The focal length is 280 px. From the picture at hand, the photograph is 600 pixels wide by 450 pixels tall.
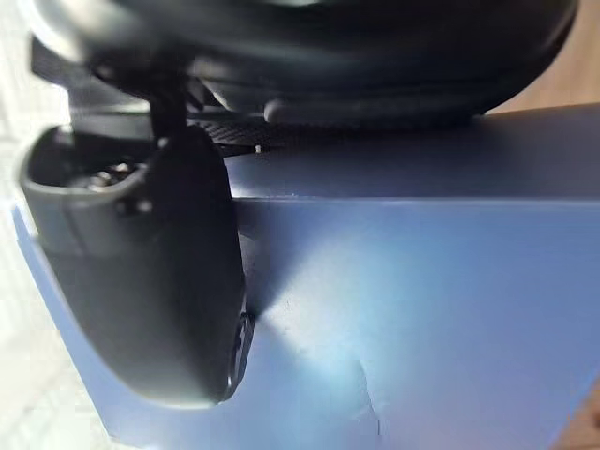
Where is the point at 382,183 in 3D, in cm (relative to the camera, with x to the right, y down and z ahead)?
(1.6, -1.0, 6.0)

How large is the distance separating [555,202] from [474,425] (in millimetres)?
68

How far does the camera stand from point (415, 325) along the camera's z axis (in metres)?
0.065

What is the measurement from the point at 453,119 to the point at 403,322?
0.057m

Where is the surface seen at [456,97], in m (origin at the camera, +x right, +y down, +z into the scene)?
(0.040, -0.035, 0.075)

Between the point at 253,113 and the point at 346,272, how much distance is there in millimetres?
44

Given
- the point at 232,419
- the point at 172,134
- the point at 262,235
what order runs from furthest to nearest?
the point at 232,419
the point at 262,235
the point at 172,134

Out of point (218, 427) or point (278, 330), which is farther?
point (218, 427)

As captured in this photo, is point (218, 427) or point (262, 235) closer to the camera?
point (262, 235)

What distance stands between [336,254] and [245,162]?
4.3cm

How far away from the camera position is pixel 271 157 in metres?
0.087

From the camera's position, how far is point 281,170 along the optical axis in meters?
0.078

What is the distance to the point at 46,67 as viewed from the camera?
0.040m

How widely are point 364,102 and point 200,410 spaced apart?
12.0 centimetres

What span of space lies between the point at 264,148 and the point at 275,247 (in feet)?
0.130

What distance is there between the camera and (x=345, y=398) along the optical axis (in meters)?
0.087

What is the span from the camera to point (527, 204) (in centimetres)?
4.9

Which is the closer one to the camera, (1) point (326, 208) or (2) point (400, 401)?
(1) point (326, 208)

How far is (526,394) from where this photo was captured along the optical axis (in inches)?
2.70

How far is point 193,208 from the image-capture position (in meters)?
0.049

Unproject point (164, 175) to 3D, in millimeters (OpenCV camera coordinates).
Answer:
(-21, -8, 42)

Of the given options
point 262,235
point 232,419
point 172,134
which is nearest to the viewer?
point 172,134

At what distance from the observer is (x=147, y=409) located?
0.375 ft
